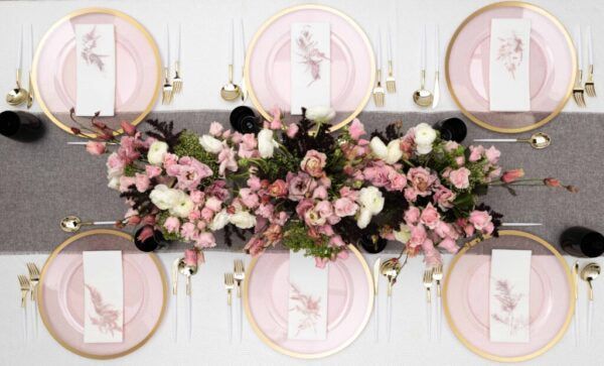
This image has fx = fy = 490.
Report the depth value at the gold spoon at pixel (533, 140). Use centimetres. 126.2
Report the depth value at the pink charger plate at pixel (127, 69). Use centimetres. 127.7
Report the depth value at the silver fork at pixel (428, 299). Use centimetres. 128.2
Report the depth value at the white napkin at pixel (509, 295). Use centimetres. 126.3
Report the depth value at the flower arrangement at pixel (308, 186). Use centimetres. 95.1
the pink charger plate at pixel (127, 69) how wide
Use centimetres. 33.1
